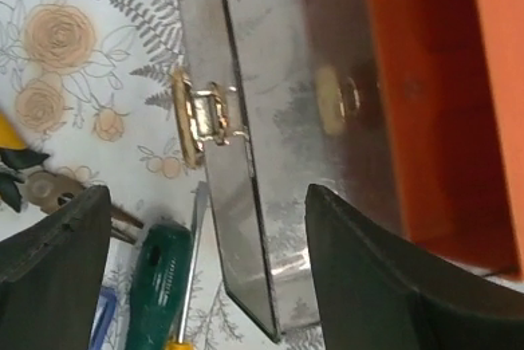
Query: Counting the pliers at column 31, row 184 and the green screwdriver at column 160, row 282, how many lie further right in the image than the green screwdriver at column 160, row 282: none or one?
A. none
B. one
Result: A.
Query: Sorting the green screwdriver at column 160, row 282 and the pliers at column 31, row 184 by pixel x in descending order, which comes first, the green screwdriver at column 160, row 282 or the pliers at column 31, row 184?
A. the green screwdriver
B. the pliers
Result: A.
